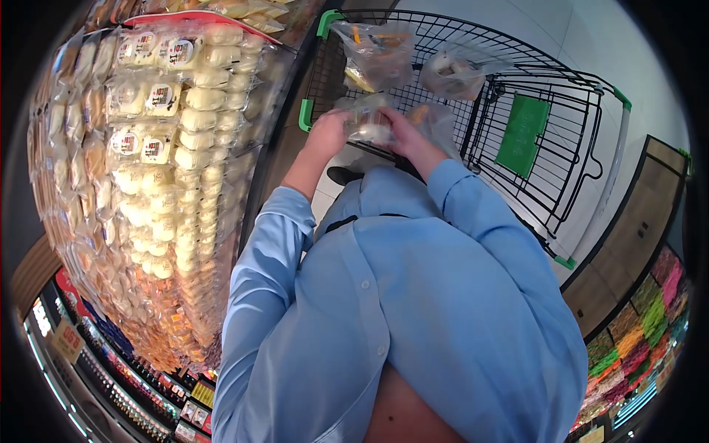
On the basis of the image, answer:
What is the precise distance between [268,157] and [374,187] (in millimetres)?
422

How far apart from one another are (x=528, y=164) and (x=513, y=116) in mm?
184

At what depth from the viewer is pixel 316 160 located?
1.311ft

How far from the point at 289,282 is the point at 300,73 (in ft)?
1.85

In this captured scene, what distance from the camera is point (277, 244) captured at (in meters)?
0.32

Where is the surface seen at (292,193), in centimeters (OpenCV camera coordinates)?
(-9.8, -5.9, 35.7)

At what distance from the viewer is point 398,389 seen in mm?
160

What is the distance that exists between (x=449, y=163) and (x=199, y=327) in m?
1.03

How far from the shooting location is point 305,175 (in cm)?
38.2

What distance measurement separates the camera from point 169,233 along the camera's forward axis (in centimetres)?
37.8

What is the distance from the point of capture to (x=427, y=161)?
43.1cm

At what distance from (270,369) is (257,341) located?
55 mm

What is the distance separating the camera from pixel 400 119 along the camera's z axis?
46.2 cm

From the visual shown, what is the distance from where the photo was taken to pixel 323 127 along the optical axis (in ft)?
1.39

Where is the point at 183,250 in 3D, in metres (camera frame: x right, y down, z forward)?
(-0.456, 0.055, 0.489)

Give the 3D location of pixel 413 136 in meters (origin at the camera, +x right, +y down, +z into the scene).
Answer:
(0.130, -0.200, 0.447)

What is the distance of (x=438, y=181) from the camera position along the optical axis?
393mm

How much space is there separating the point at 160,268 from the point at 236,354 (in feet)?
1.53
